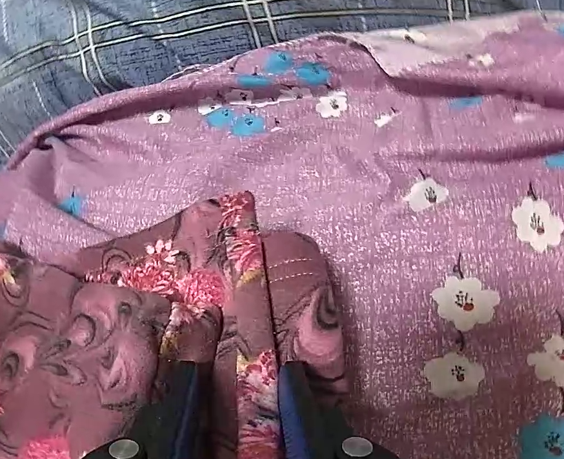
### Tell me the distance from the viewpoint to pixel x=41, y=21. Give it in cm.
About 26.7 centimeters.

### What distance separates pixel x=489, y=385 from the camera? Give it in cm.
About 10.7 centimeters.

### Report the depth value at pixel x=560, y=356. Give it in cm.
About 10.4 centimeters.

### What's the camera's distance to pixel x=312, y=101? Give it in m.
About 0.260 meters.

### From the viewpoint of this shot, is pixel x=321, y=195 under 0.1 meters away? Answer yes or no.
No.

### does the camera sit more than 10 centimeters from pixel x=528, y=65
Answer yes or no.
Yes.

